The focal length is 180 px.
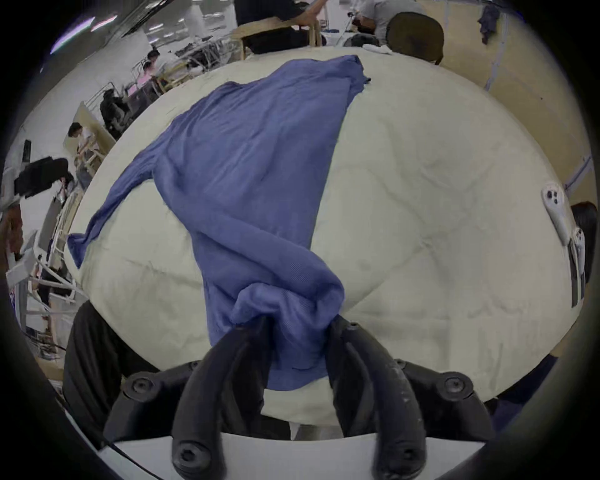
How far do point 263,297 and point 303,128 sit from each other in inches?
7.49

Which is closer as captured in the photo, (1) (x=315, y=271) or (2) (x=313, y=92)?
(1) (x=315, y=271)

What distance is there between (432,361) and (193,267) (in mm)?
209

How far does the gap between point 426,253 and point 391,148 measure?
0.120 meters

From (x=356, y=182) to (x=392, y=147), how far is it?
7.4 centimetres

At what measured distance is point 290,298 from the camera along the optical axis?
0.095m

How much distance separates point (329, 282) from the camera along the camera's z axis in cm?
9.7

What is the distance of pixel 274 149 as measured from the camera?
174 millimetres

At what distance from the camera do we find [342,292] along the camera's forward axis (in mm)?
96

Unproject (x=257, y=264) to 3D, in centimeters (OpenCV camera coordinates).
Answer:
(-2.6, 1.5, 10.7)

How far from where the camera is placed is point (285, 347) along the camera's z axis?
88 mm

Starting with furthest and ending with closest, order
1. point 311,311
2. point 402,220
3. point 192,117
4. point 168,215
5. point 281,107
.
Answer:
point 192,117 > point 281,107 > point 168,215 > point 402,220 > point 311,311

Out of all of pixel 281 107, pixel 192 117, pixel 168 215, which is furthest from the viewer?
pixel 192 117

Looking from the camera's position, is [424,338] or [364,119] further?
[364,119]

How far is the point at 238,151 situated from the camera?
18.6 cm

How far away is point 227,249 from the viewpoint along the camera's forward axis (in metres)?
0.116

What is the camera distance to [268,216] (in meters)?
0.145

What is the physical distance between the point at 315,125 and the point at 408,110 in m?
0.160

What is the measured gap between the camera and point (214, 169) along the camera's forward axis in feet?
0.596

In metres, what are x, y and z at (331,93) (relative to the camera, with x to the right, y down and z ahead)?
(0.051, -0.241, 0.222)

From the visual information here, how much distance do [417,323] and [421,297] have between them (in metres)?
0.019

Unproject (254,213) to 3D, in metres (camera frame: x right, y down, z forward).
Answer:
(-0.039, -0.023, 0.148)
